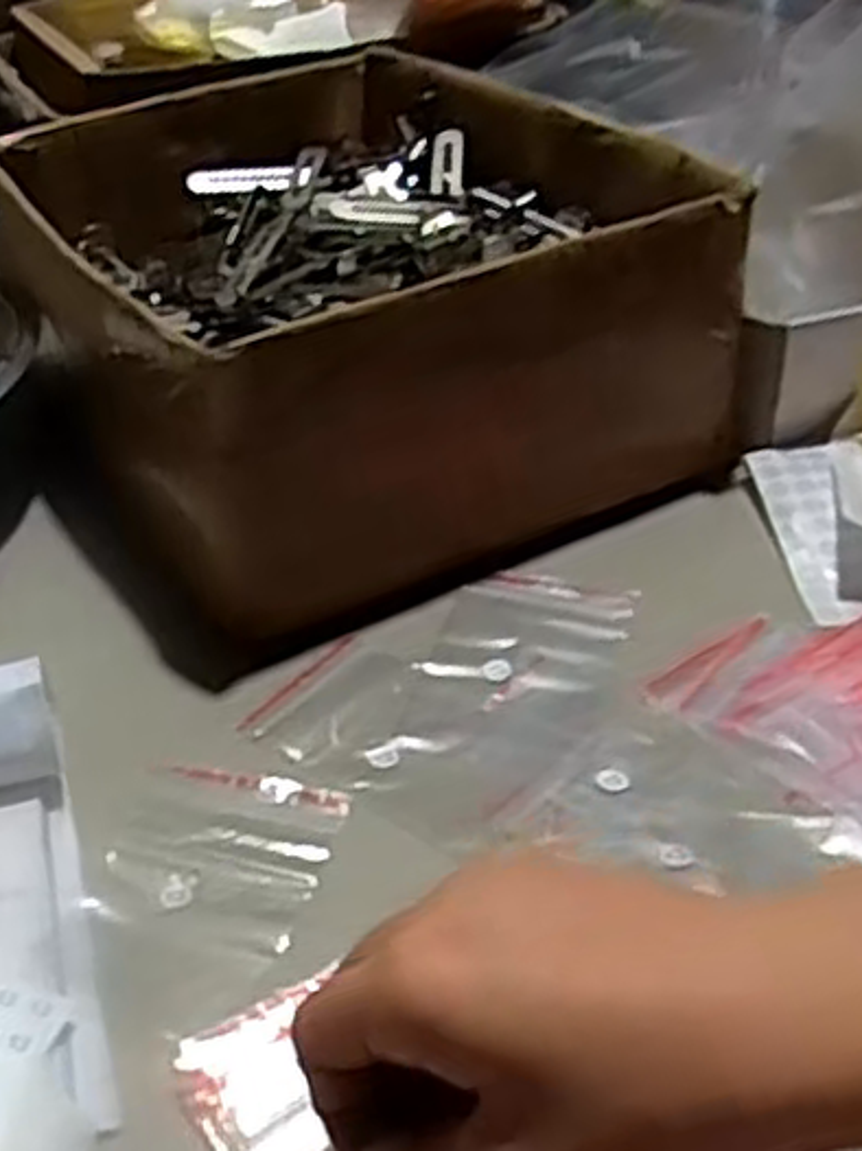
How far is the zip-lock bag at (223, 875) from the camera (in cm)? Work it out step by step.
Opposite edges: (113, 829), (320, 886)
Physical span ≈ 7.1 cm
Span in the image = √((320 − 113)² + (886 − 829)²) = 215 px
Focal length ≈ 1370 px
Depth = focal length × physical span ÷ span in the image = 1370 × 7.1 ÷ 215 = 45.2 cm
